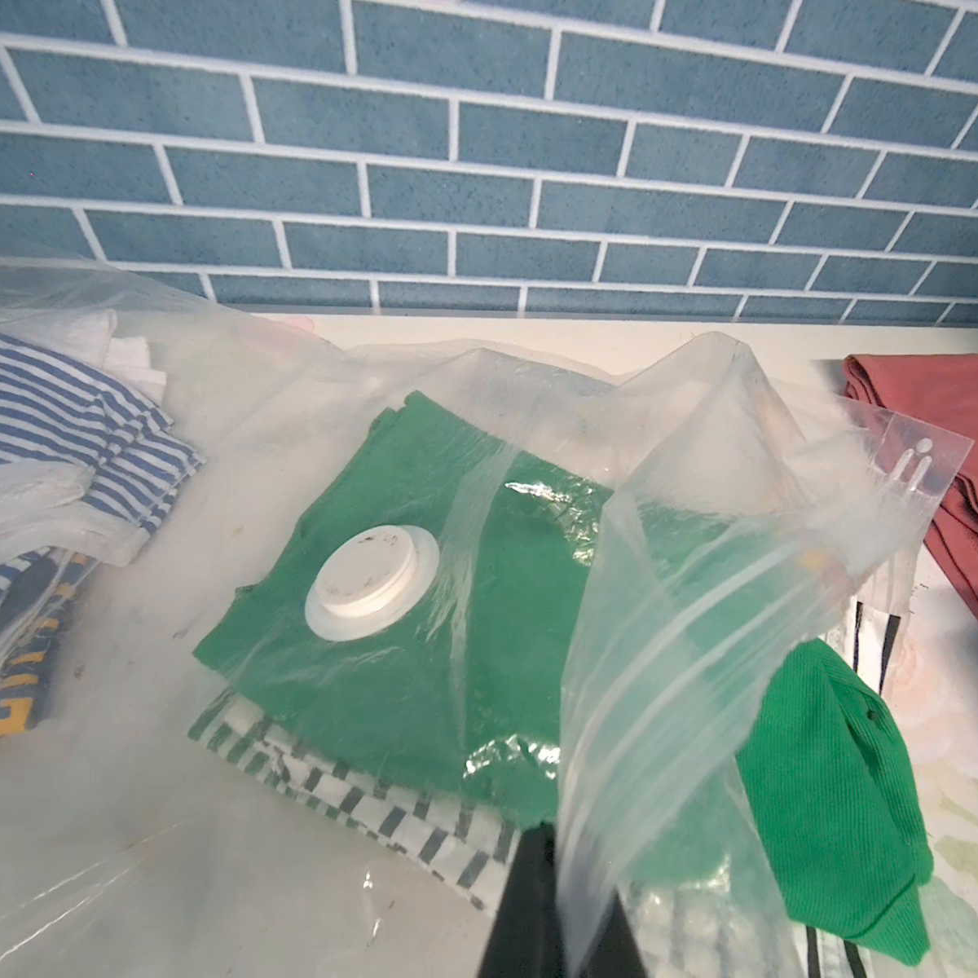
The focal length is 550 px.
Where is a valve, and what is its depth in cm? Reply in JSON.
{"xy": [373, 579], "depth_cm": 24.0}
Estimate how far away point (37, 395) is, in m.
0.296
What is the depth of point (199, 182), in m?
0.360
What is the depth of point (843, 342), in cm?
51.5
